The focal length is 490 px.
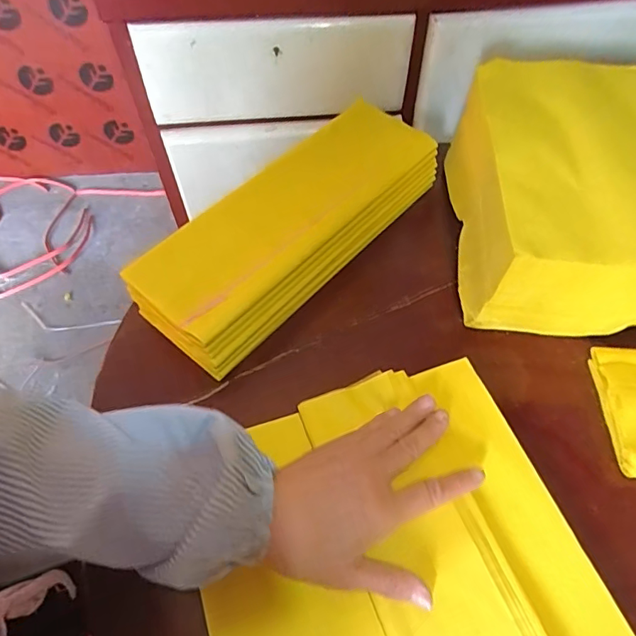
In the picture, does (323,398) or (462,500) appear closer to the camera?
(462,500)

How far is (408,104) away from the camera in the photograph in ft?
2.255

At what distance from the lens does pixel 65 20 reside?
100.9 cm

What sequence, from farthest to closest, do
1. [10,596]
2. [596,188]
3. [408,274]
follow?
[408,274], [596,188], [10,596]

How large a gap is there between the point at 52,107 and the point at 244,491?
1251 millimetres

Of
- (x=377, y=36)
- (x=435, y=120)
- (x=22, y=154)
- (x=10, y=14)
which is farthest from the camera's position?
(x=22, y=154)

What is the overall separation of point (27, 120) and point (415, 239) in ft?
3.715

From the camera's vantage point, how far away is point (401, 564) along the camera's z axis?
345mm

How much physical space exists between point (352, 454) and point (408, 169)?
0.330 meters

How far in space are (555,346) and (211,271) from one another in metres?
0.359

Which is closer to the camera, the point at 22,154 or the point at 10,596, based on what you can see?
the point at 10,596

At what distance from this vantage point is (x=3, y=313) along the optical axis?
44.38 inches

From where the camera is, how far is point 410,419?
40.4cm

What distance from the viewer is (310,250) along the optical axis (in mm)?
473

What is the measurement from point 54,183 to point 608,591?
1492 millimetres

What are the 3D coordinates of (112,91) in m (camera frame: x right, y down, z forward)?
(-0.489, -0.538, 1.173)

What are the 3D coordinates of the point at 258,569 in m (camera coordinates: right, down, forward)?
(-0.041, 0.175, 0.343)

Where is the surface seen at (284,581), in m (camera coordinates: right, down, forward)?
(-0.023, 0.182, 0.341)

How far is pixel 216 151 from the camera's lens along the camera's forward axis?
0.705 meters

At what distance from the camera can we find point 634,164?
0.438 metres

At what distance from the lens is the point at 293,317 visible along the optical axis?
1.669ft

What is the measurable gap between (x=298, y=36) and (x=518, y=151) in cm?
30.3

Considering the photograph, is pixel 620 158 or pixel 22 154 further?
pixel 22 154
